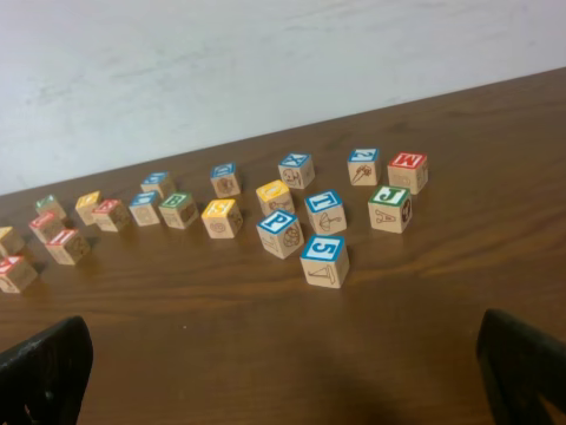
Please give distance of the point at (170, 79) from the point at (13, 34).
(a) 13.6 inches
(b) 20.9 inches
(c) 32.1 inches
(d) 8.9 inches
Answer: (d) 8.9 inches
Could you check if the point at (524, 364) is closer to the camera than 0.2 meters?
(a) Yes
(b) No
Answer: (a) Yes
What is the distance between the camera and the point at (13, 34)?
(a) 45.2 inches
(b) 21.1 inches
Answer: (b) 21.1 inches
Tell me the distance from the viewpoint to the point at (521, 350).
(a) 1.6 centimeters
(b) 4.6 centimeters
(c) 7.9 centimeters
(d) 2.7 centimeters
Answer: (c) 7.9 centimeters
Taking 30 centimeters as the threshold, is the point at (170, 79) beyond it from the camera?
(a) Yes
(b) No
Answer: (a) Yes
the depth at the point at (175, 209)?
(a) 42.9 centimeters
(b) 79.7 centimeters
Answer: (a) 42.9 centimeters
